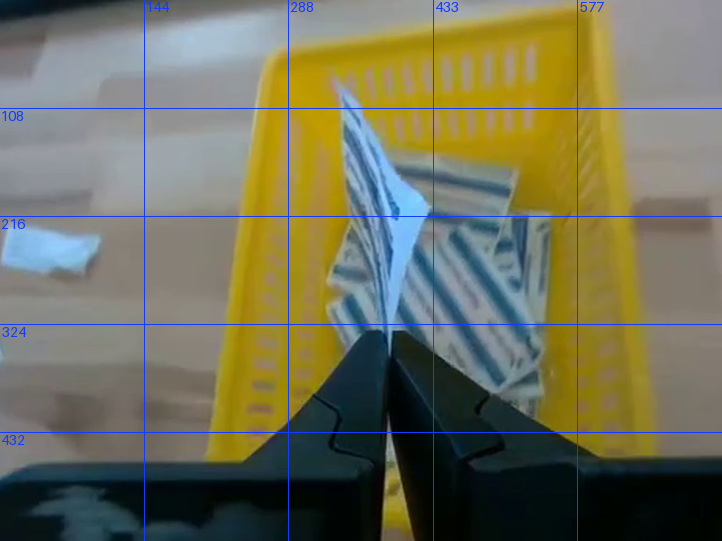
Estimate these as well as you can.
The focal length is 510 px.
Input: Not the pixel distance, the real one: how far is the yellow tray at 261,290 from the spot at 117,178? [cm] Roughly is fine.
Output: Roughly 14 cm in a straight line.
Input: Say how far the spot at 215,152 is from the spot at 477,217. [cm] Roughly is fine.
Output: About 13 cm, straight-line.
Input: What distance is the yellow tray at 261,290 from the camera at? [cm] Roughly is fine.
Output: The depth is 16 cm.
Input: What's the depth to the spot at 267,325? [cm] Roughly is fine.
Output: It's 17 cm away.
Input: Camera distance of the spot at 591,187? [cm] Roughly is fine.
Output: That's 15 cm.
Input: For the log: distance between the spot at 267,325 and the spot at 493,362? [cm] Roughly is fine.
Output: Close to 8 cm.
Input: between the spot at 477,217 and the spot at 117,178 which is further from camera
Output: The spot at 117,178, I'd say.
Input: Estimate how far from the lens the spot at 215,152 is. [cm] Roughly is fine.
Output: 25 cm, roughly.
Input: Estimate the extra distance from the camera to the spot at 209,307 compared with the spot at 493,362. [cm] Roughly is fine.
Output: About 4 cm further away.
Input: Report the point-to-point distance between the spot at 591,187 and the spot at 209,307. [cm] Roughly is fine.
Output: I'd say 16 cm.
